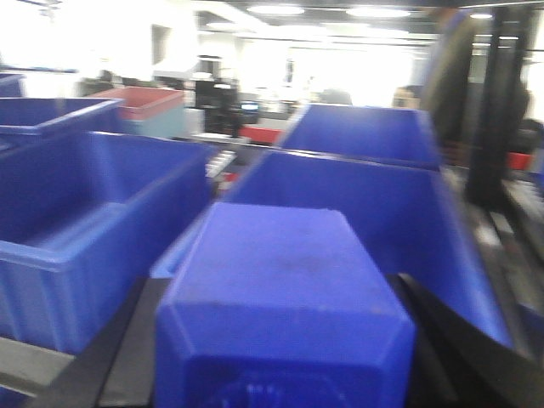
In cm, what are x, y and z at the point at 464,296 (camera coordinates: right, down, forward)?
(21.0, 11.7, 46.1)

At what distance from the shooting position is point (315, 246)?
10.1 centimetres

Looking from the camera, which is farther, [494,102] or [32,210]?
[494,102]

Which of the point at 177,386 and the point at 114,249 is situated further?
the point at 114,249

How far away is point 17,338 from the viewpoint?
23.04 inches

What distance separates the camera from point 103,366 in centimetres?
7.7

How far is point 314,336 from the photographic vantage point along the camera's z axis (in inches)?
2.71

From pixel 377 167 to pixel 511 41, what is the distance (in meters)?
0.532

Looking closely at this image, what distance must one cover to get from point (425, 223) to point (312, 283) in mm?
717

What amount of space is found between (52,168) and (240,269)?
3.107ft

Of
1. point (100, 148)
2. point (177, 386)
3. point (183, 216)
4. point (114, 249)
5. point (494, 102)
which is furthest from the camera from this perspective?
point (494, 102)

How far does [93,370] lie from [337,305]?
0.045m

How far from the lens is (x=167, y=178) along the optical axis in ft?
2.398

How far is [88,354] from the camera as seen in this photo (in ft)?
0.267

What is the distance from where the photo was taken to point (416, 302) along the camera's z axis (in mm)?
102

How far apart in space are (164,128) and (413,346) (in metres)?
1.352

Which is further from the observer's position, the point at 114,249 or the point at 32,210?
the point at 32,210

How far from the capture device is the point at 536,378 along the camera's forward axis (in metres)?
0.074

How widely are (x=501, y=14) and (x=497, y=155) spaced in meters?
0.353

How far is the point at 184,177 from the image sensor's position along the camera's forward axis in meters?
0.800

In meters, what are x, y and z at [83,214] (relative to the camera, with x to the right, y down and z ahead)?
(-0.417, 0.057, 0.940)

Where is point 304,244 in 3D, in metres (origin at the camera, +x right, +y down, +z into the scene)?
(0.008, 0.014, 0.103)

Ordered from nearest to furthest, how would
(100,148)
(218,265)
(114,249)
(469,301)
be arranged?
(218,265), (469,301), (114,249), (100,148)
